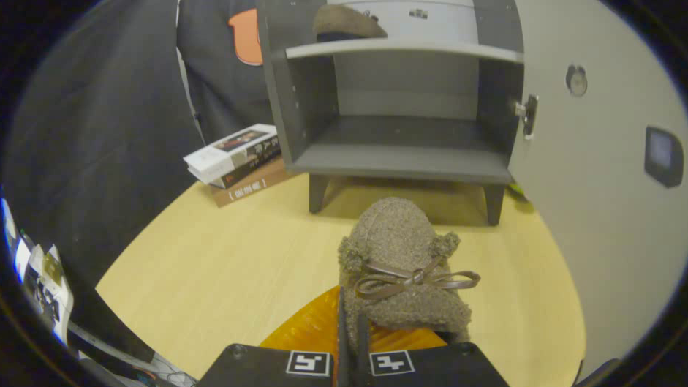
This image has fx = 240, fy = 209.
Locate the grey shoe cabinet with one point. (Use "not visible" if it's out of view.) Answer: (401, 76)
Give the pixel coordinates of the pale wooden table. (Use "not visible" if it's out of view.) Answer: (224, 273)
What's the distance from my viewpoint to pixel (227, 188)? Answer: 48.6 cm
